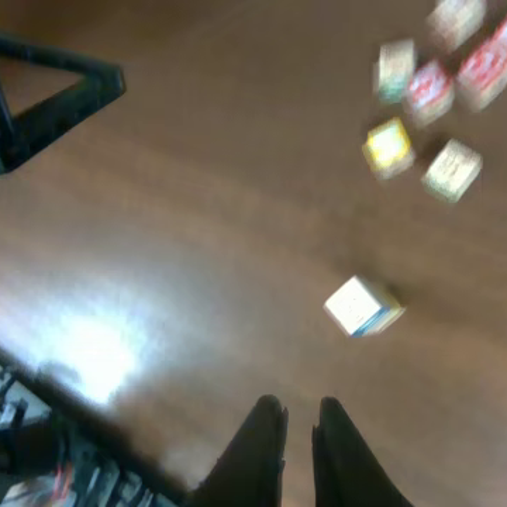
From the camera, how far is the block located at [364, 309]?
Approximately 14.9 inches

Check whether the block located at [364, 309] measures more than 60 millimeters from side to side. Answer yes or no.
No

